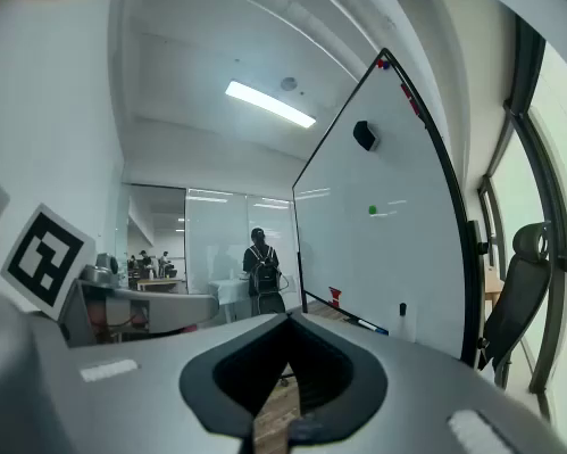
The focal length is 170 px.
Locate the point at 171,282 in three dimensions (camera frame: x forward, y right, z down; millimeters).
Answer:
(2339, -1756, 859)

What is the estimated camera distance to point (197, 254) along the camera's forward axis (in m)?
2.490

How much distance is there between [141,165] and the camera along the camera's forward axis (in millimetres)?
2183

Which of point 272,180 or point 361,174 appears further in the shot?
point 272,180

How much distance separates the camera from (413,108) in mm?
321

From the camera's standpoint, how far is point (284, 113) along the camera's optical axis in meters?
1.776

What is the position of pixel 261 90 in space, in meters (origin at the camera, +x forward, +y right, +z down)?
(1.474, -0.228, -1.385)

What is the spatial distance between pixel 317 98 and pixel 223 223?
2.386 meters

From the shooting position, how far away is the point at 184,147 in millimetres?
2502

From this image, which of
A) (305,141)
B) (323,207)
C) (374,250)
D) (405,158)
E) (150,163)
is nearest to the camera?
(405,158)

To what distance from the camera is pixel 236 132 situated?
2760 mm

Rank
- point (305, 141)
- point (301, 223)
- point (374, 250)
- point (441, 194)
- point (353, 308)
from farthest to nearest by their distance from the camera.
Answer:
point (305, 141), point (301, 223), point (353, 308), point (374, 250), point (441, 194)

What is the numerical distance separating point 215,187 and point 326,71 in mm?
2340

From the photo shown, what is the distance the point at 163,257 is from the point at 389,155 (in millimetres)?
2981

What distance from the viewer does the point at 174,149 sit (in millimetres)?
2424

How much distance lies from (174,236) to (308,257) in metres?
2.279

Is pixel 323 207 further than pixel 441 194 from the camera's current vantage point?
Yes

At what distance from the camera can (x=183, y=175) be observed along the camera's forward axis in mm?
2505

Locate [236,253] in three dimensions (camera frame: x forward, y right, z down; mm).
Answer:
(2791, -778, 434)

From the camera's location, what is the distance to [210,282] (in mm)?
2444

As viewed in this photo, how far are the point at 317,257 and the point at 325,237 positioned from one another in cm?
18.0

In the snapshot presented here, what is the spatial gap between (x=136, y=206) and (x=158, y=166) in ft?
2.329

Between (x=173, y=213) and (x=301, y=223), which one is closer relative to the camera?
(x=301, y=223)
